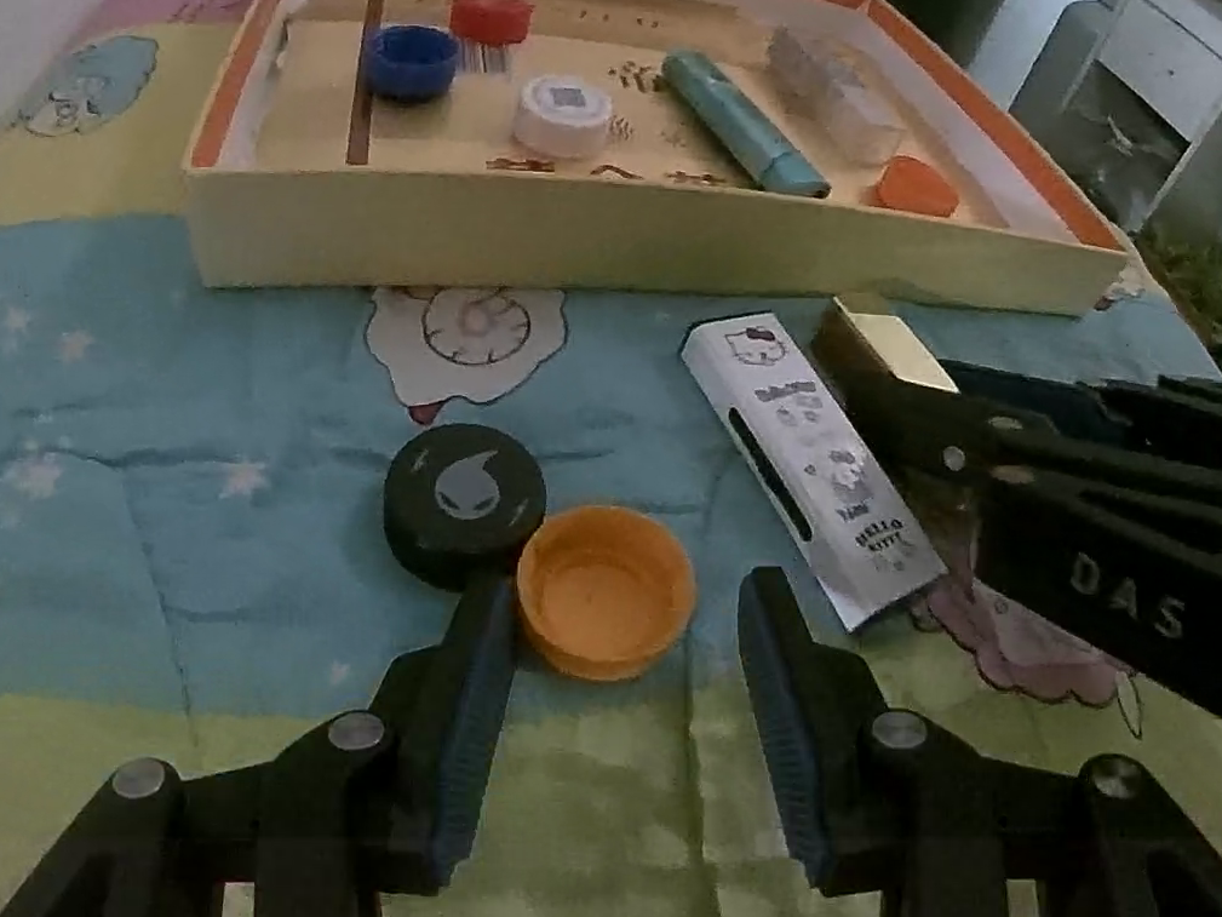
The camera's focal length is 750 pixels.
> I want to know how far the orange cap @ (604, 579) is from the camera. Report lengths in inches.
5.0 inches or so.
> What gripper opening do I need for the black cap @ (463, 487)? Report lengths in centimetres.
Just about 2.8 centimetres.
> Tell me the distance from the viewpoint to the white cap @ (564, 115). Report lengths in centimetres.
The white cap @ (564, 115) sits about 21.0 centimetres away.
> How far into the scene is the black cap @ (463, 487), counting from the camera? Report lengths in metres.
Close to 0.128 metres.
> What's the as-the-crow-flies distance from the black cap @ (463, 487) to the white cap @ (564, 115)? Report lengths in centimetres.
About 12.9 centimetres, straight-line.
